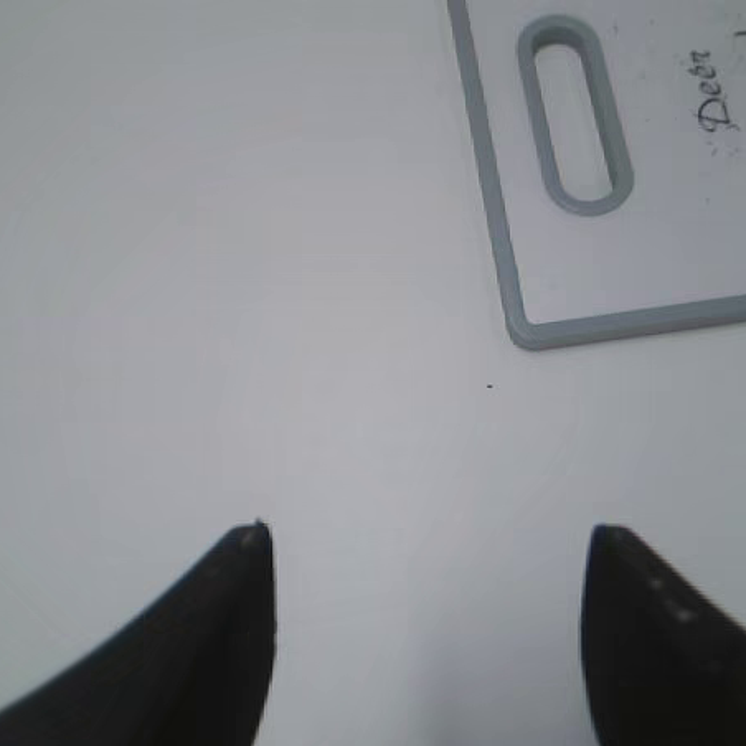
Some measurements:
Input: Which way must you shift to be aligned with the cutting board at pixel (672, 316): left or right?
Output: Pretty sure it's right.
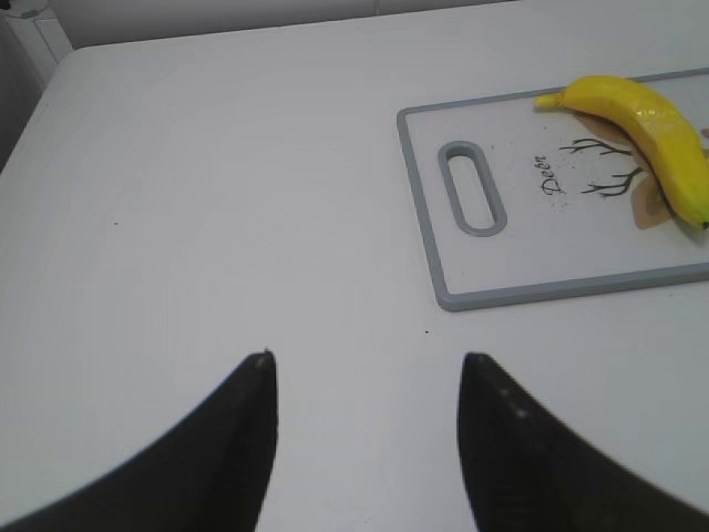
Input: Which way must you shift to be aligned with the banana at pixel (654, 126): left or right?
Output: Pretty sure it's right.
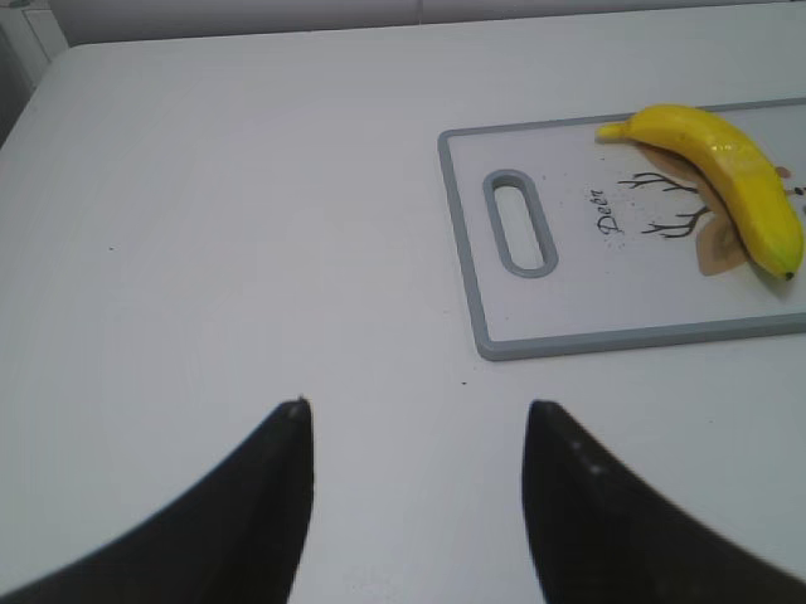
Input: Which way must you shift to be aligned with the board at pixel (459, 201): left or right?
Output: Pretty sure it's right.
